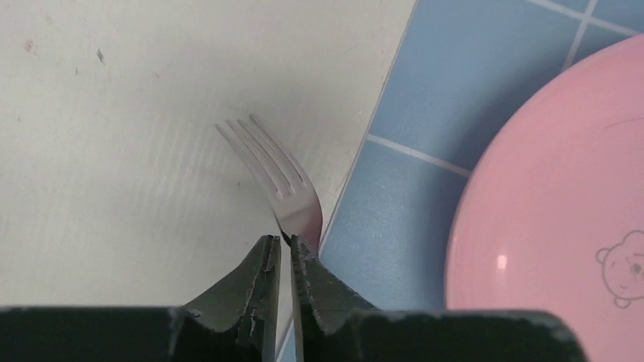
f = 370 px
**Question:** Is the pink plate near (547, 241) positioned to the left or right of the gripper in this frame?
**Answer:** right

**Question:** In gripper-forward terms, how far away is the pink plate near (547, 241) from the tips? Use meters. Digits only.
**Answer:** 0.01

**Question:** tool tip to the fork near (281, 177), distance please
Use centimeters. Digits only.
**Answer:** 4

